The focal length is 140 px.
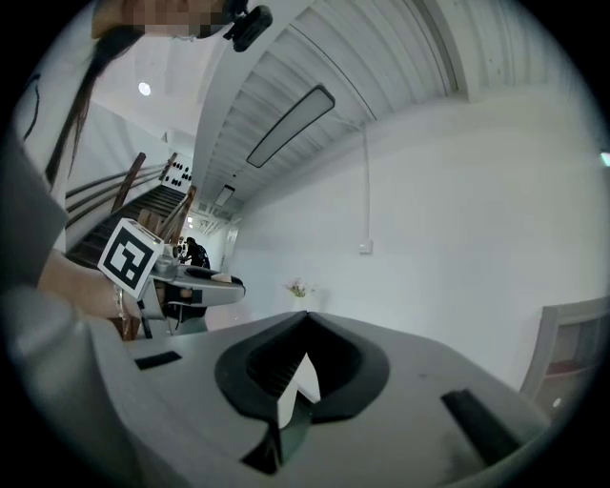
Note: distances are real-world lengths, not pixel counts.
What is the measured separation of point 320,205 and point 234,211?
340.8 centimetres

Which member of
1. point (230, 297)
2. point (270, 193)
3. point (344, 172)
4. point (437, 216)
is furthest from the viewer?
point (270, 193)

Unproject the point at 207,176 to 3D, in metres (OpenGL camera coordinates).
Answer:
(-2.138, 1.358, -2.591)

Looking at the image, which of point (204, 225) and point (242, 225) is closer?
point (242, 225)

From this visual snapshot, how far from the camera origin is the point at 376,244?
869 mm

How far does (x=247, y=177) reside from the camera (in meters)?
2.54

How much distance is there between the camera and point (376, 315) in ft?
2.40

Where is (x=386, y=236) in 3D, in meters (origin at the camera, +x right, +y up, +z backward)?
(0.501, 0.018, -0.831)

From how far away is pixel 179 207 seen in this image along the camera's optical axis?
1820mm

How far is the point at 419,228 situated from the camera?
69.1cm

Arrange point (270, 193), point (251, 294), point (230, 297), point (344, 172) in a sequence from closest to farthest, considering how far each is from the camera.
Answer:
point (230, 297), point (344, 172), point (251, 294), point (270, 193)

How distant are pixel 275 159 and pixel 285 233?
1.22 m

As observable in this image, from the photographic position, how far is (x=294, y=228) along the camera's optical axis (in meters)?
1.56

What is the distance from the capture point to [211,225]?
5189 mm

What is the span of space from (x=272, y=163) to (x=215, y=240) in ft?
14.45

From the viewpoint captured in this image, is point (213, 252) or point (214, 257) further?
point (213, 252)

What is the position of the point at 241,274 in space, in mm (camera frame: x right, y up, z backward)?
(-1141, -605, -2364)

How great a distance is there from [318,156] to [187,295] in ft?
6.27

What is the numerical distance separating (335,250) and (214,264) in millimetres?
4579

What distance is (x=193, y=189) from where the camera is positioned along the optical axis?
2.57 metres

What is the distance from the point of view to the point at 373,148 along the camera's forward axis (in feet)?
3.53

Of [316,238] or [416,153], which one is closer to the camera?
[416,153]

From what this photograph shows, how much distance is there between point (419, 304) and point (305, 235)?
42.26 inches
